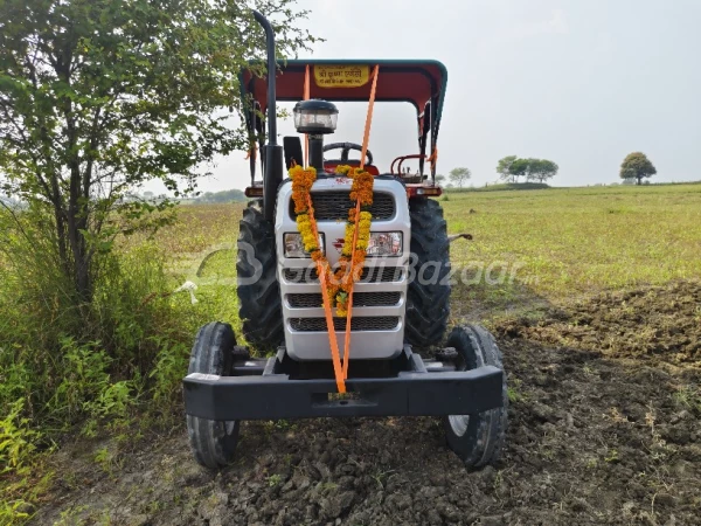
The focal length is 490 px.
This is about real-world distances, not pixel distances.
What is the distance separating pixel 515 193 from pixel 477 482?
45.6 metres

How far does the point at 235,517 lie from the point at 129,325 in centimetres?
193

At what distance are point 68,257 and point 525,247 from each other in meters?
8.97

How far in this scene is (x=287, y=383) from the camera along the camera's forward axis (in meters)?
2.30

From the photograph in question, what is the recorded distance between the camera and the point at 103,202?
148 inches

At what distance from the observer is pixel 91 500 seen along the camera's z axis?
259 cm

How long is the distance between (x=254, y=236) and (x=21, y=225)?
6.08ft

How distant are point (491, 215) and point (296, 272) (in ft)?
59.5

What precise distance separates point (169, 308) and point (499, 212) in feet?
65.5

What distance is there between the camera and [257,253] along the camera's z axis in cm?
337

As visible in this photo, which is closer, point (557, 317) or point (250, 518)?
point (250, 518)

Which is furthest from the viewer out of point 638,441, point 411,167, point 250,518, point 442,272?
point 411,167

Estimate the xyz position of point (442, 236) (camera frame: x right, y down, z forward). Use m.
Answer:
(0.66, -0.19, 3.57)

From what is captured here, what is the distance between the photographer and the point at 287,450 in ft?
9.41

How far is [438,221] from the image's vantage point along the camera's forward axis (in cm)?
361

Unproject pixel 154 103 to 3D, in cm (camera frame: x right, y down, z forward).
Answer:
(-146, -119, 370)

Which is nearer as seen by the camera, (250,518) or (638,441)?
(250,518)

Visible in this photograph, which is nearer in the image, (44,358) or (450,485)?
(450,485)

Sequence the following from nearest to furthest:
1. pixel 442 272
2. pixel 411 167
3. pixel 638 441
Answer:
pixel 638 441 < pixel 442 272 < pixel 411 167

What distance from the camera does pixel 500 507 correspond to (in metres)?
2.36

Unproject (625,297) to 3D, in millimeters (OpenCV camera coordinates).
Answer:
(3268, 409, 5875)

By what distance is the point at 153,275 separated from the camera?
415cm

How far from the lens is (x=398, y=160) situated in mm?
4516
